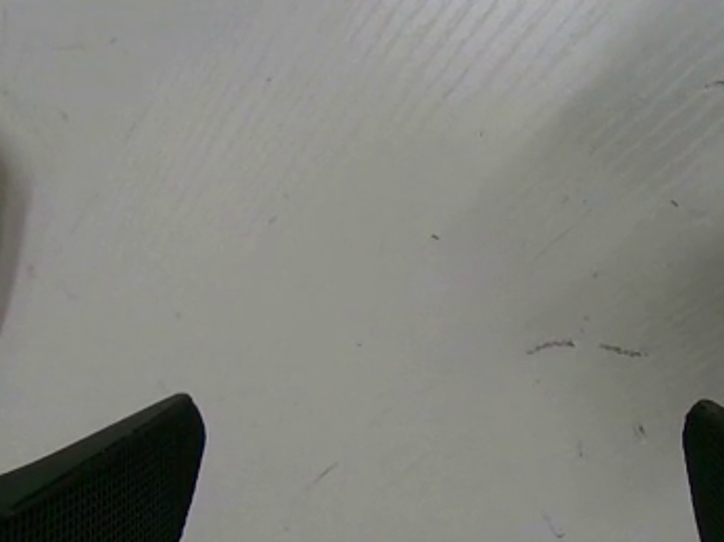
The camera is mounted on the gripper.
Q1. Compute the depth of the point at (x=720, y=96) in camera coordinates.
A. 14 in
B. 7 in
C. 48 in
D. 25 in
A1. B

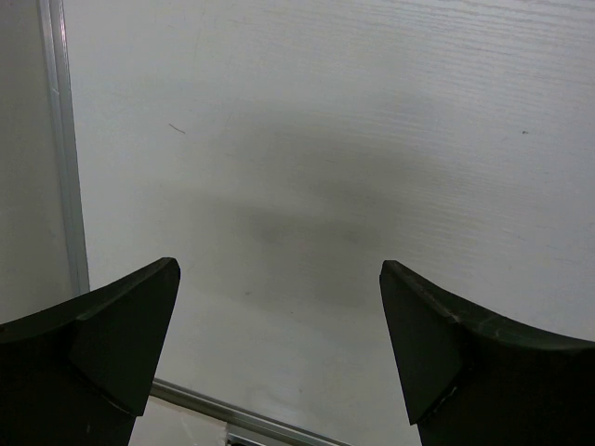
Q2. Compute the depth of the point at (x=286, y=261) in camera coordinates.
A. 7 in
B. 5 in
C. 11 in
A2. C

